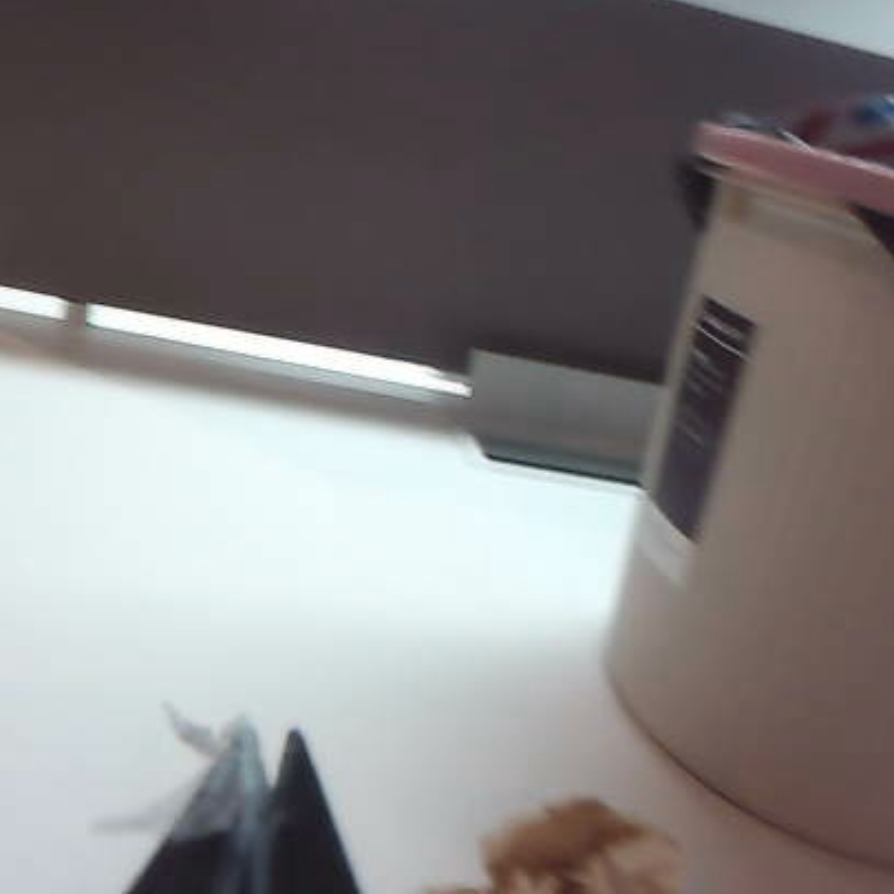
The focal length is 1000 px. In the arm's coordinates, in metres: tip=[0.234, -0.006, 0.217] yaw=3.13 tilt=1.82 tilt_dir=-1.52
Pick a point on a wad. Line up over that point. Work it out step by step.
Wad: at (583, 857)
Where the gripper would land: below the image
Offset right in the image ~ 0.117 m
Offset up in the image ~ 0.196 m
Image right, in the arm's axes = (cos(yaw), sin(yaw)) = (cos(3.13), sin(3.13)) = (-1.000, 0.012)
Image up, in the arm's axes = (-sin(yaw), cos(yaw)) = (-0.012, -1.000)
Move = offset right * image right + offset up * image up = 0.117 * (-1.000, 0.012) + 0.196 * (-0.012, -1.000) = (-0.119, -0.195) m
Goal = tip + move = (0.234, -0.006) + (-0.119, -0.195) = (0.115, -0.201) m
Distance to move = sqrt((-0.119)**2 + (-0.195)**2) = 0.228 m
Lined up to begin with (within 0.02 m)? 0.228 >= 0.02, so no
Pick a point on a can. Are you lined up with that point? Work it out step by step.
Can: at (859, 588)
Where the gripper would land: below the image
Offset right in the image ~ 0.211 m
Offset up in the image ~ 0.262 m
Image right, in the arm's axes = (cos(yaw), sin(yaw)) = (cos(3.13), sin(3.13)) = (-1.000, 0.012)
Image up, in the arm's axes = (-sin(yaw), cos(yaw)) = (-0.012, -1.000)
Move = offset right * image right + offset up * image up = 0.211 * (-1.000, 0.012) + 0.262 * (-0.012, -1.000) = (-0.214, -0.259) m
Goal = tip + move = (0.234, -0.006) + (-0.214, -0.259) = (0.020, -0.265) m
Distance to move = sqrt((-0.214)**2 + (-0.259)**2) = 0.336 m
Lined up (within 0.02 m)? 0.336 >= 0.02, so no
